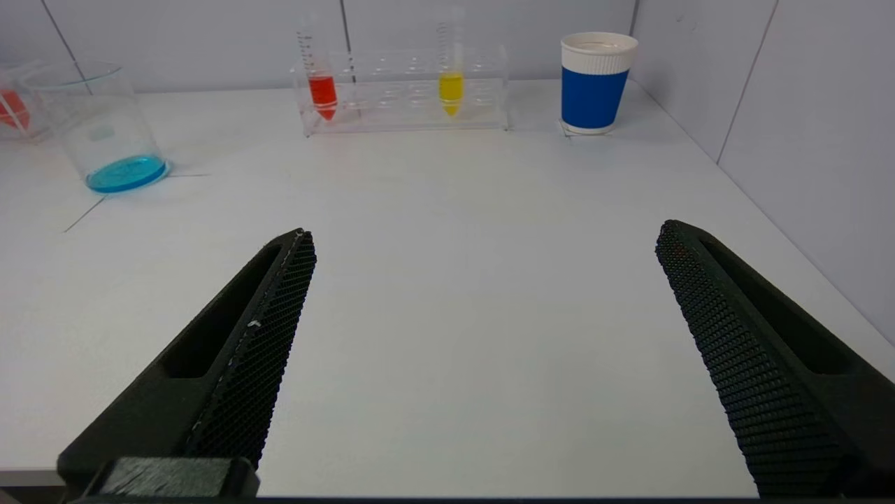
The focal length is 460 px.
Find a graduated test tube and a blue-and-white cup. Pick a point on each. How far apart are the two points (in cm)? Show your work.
Graduated test tube: at (321, 81), depth ~ 50.5 cm
Blue-and-white cup: at (598, 51), depth ~ 48.7 cm
Difference across the image ~ 30.3 cm
Depth difference = 50.5 - 48.7 = 1.8 cm
Total distance = sqrt(difference across the image**2 + depth difference**2) = sqrt(30.3**2 + 1.8**2) = 30.4 cm
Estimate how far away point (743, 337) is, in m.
0.087
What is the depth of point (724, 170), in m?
0.433
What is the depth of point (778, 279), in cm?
31.4
